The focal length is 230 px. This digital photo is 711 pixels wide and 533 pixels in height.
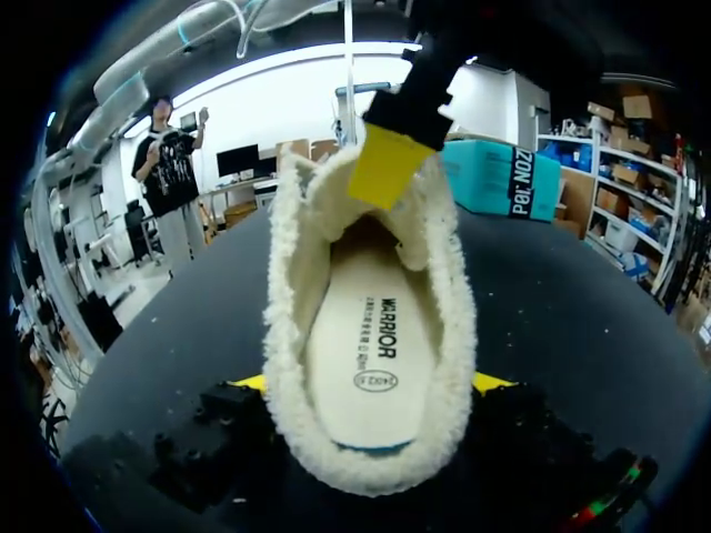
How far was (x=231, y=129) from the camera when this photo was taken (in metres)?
2.307

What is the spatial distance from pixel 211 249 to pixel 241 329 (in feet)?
0.749

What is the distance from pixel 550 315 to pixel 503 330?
54 mm

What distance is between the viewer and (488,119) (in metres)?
2.537

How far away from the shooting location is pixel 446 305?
0.076m

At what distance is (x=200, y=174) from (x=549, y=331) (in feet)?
12.705

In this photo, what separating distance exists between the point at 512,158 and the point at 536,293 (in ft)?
1.032

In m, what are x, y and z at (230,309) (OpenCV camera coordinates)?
(-0.115, 0.021, 0.167)

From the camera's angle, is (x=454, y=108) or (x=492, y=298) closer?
(x=492, y=298)

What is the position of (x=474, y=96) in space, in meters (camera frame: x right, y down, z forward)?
(1.569, -2.803, 2.374)

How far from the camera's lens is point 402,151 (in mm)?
70

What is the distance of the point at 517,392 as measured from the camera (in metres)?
0.063

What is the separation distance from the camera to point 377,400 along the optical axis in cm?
7.4

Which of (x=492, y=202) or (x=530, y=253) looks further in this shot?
(x=492, y=202)

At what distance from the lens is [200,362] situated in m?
0.117

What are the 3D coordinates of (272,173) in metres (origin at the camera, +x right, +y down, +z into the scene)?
(-1.246, -1.403, 2.565)

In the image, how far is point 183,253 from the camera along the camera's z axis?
4.603 ft

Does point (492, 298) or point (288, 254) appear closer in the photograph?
point (288, 254)

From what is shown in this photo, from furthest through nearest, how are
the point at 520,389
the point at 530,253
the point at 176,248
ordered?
the point at 176,248 > the point at 530,253 > the point at 520,389

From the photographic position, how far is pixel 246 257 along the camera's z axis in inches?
10.17

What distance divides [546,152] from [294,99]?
3543mm

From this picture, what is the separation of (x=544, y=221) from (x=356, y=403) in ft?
1.748

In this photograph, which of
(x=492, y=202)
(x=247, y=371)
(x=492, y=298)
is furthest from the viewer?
(x=492, y=202)
